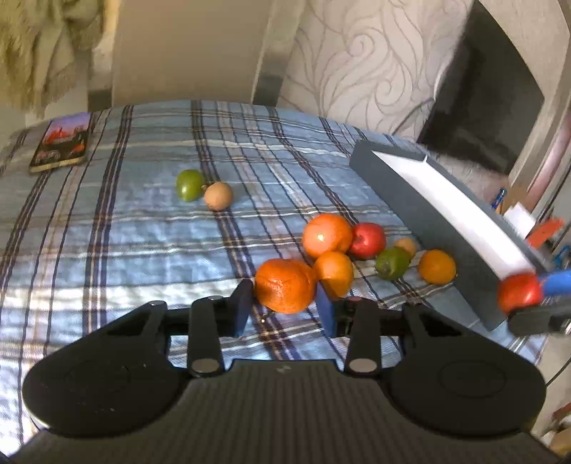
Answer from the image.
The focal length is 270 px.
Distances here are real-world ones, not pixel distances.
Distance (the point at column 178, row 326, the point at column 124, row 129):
0.32 meters
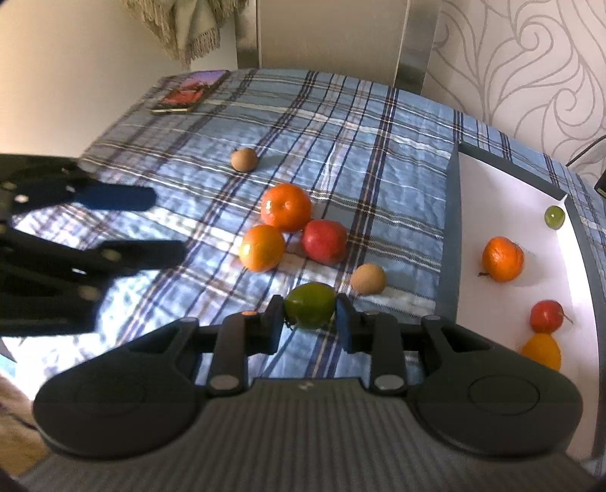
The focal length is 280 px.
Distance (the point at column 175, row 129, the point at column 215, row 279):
0.24 meters
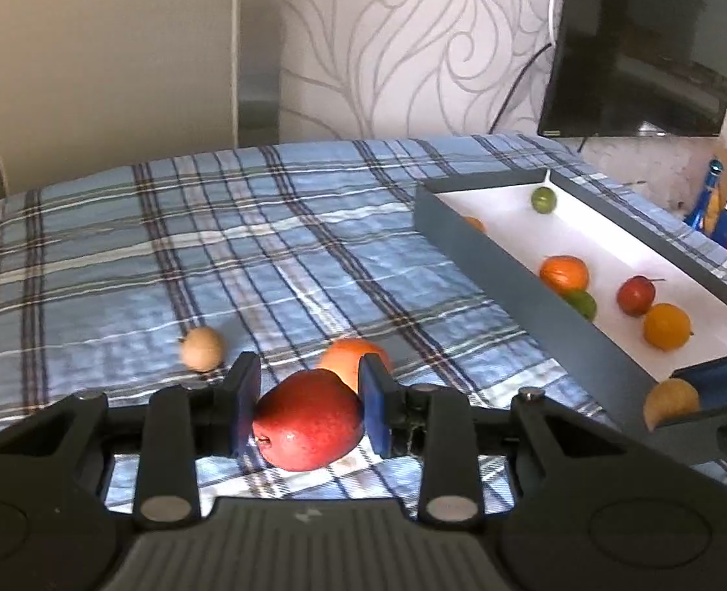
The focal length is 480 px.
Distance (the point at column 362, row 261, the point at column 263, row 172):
0.15 meters
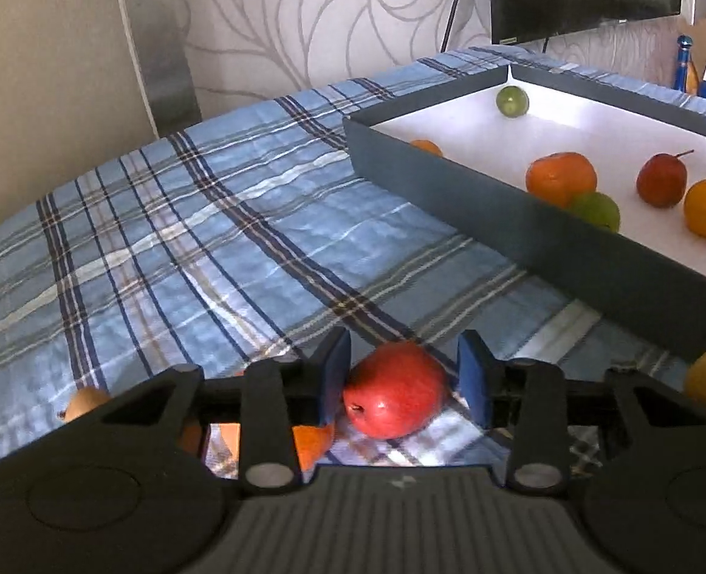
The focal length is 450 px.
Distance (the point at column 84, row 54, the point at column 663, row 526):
0.50 meters
